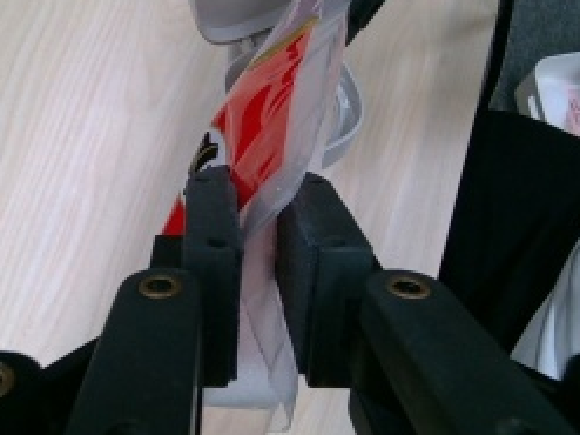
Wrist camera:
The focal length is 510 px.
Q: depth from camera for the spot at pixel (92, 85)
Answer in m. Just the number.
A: 0.394
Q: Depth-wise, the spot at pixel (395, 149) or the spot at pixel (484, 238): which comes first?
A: spot at pixel (395, 149)
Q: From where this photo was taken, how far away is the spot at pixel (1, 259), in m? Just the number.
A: 0.356
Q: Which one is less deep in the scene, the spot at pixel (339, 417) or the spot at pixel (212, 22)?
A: spot at pixel (212, 22)
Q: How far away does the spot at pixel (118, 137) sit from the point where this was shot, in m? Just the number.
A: 0.386
